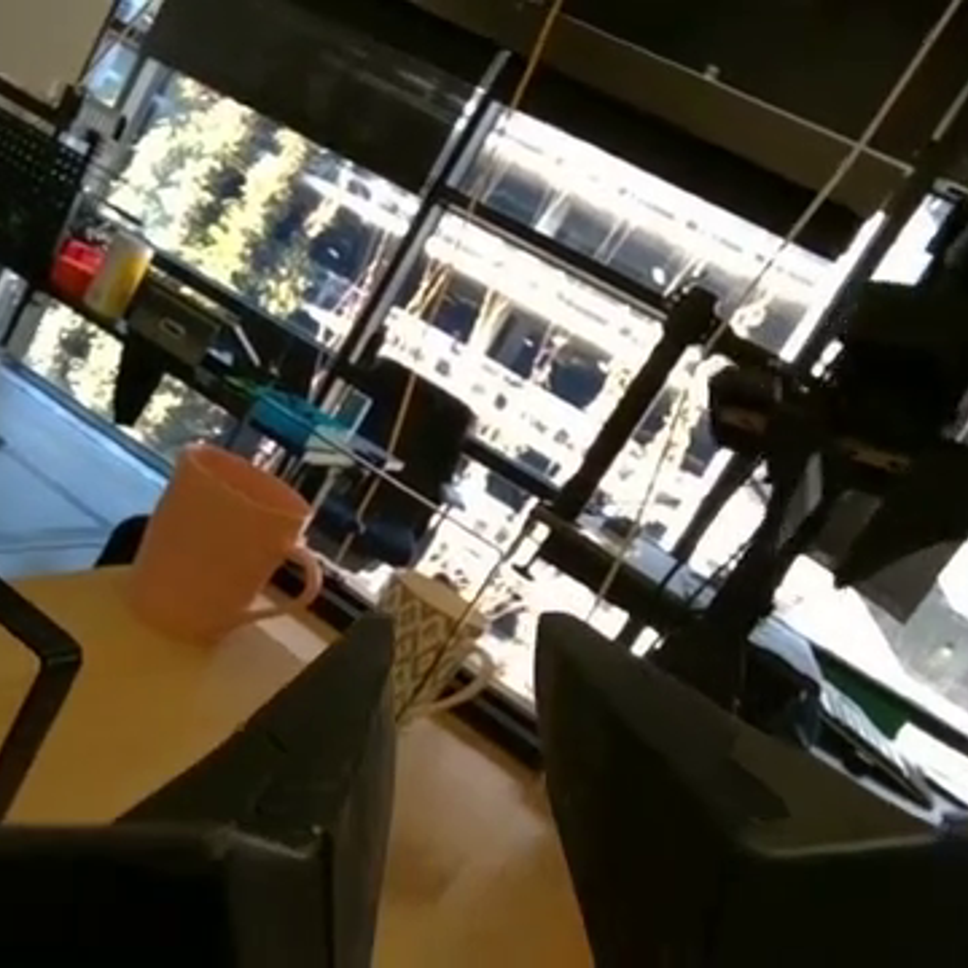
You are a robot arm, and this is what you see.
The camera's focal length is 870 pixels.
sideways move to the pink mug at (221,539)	Left: 105 mm
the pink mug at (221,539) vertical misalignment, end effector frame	Down: 144 mm
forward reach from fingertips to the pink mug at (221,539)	373 mm
